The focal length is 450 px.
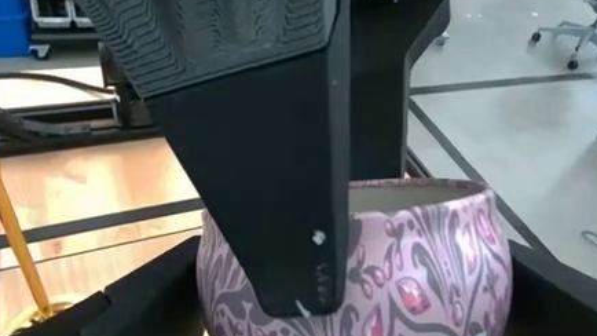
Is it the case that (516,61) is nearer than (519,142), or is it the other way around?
(519,142)

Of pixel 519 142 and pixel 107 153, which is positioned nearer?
pixel 107 153

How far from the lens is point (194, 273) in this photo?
88 millimetres

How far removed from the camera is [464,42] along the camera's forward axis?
3.201m

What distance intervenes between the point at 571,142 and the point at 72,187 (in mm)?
2766

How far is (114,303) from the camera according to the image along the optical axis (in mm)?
69

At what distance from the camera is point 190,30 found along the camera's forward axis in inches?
2.14

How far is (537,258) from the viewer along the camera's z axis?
0.086m

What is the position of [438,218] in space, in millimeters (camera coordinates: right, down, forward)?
(23, 8, 73)

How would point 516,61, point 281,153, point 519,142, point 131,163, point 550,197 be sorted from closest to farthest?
point 281,153
point 131,163
point 550,197
point 519,142
point 516,61

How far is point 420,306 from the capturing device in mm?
70

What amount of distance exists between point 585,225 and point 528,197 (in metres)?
0.277

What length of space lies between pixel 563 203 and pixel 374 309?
2451 mm

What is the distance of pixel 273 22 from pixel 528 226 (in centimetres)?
221.2

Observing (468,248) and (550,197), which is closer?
(468,248)

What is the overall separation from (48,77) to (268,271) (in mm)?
712

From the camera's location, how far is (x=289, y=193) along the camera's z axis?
0.062 m

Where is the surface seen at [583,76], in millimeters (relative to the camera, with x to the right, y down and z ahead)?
(2096, -671, 3256)

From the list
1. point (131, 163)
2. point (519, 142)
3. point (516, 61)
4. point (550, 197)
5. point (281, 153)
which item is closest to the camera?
point (281, 153)

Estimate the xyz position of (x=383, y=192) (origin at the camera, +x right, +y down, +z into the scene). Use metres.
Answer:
(0.023, 0.007, 0.120)

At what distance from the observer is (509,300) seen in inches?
3.17

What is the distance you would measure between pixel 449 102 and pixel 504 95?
478 mm

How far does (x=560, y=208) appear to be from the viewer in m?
2.124
